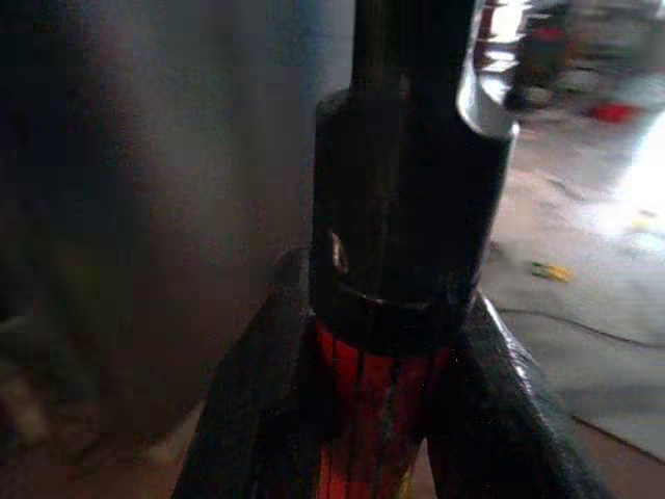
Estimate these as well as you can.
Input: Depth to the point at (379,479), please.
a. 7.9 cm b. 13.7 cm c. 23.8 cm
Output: a.
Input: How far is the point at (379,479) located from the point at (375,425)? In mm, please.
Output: 17 mm.
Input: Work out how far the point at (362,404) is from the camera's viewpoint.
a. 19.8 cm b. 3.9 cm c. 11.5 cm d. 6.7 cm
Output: d.
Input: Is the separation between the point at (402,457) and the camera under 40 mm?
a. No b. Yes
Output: a.
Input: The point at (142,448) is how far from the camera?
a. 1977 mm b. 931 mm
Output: b.
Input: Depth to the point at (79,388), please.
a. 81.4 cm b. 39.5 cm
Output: a.
